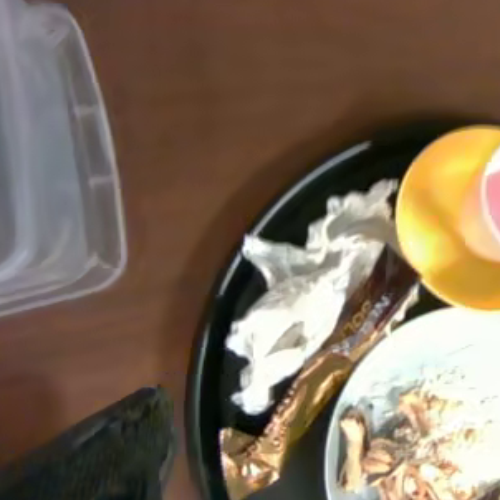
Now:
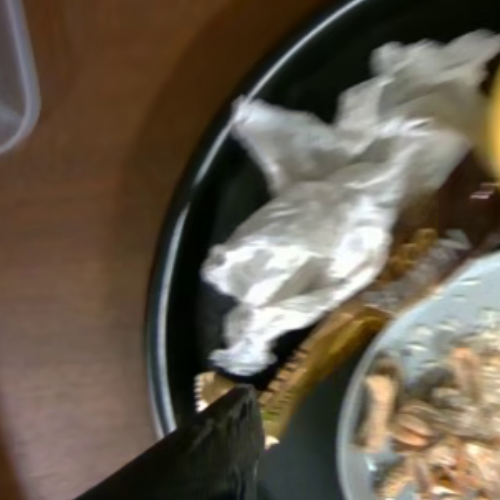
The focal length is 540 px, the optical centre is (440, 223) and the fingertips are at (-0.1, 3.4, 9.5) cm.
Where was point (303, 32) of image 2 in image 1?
[283, 195]
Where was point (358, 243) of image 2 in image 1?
[322, 310]
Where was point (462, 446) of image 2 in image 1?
[418, 471]
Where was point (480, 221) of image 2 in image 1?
[395, 288]
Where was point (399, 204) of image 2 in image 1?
[347, 289]
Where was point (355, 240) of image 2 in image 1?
[320, 308]
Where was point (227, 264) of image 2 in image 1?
[240, 333]
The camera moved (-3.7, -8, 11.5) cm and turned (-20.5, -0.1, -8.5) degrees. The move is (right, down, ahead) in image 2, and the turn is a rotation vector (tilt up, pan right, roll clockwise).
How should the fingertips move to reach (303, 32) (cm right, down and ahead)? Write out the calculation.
In image 1: (283, 195)
Lens distortion: small
Without the rotation = (283, 195) rotated by (20.5, 0.1, 8.5) degrees = (291, -37)
Parallax in y = -37 - 32 = -69 px
Pixels from centre = -37 - 223 = -260 px
Depth = (focal length * move down - pixels from centre * move ahead) / parallax = (540 * (-8) - (-260) * 11.5) / (-69) = (-4320 - (-2990)) / (-69) = -1330 / (-69) = 19.3 cm
Right of the camera = (x - centre x) * depth / focal length = (303 - 440) * 19.3 / 540 = -4.9 cm
Down from the camera = (y - centre y) * depth / focal length = (32 - 223) * 19.3 / 540 = -6.8 cm
Offset = (right, down, depth) - fingertips = (-4.9, -6.8, 19.3) - (-0.1, 3.4, 9.5) = (-4.8, -10.2, 9.8) cm
Between the fingers? no
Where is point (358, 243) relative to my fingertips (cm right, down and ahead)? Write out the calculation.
In image 1: (322, 310)
Lens distortion: small
Without the rotation = (322, 310) rotated by (20.5, 0.1, 8.5) degrees = (324, 97)
Parallax in y = 97 - 243 = -146 px
Pixels from centre = 97 - 223 = -126 px
Depth = (focal length * move down - pixels from centre * move ahead) / parallax = (540 * (-8) - (-126) * 11.5) / (-146) = (-4320 - (-1449)) / (-146) = -2871 / (-146) = 19.7 cm
Right of the camera = (x - centre x) * depth / focal length = (358 - 440) * 19.7 / 540 = -3.0 cm
Down from the camera = (y - centre y) * depth / focal length = (243 - 223) * 19.7 / 540 = 0.7 cm
Offset = (right, down, depth) - fingertips = (-3.0, 0.7, 19.7) - (-0.1, 3.4, 9.5) = (-2.9, -2.7, 10.2) cm
Between the fingers? no
